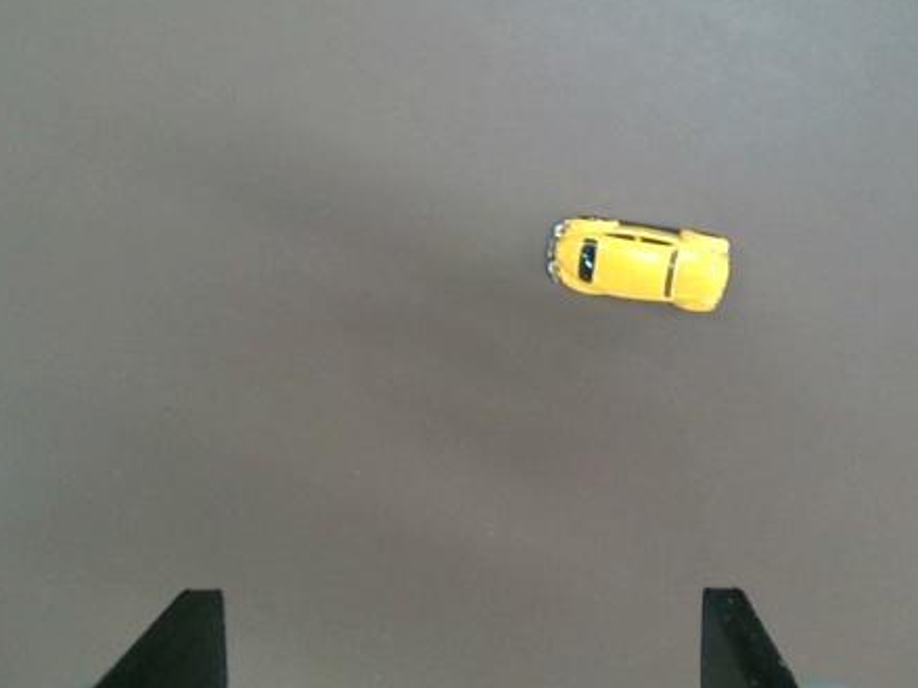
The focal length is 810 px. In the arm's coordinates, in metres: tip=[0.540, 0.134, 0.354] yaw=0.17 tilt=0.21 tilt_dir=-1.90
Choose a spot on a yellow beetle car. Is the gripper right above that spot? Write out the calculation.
Yellow beetle car: at (601, 256)
Going straight down, the gripper lands at: (554, 249)
Gap right in the picture ≈ 0.027 m
Gap up in the picture ≈ -0.001 m
Picture right, in the arm's axes = (cos(yaw), sin(yaw)) = (cos(0.17), sin(0.17)) = (0.986, 0.169)
Picture up, in the arm's axes = (-sin(yaw), cos(yaw)) = (-0.169, 0.986)
Move = gap right × picture right + gap up × picture up = 0.027 × (0.986, 0.169) + (-0.001) × (-0.169, 0.986) = (0.027, 0.004) m
New position = tip + move = (0.540, 0.134) + (0.027, 0.004) = (0.567, 0.138) m
Distance to move = √(0.027² + 0.004²) = 0.027 m
Lined up (within 0.02 m)? 0.027 ≥ 0.02, so no
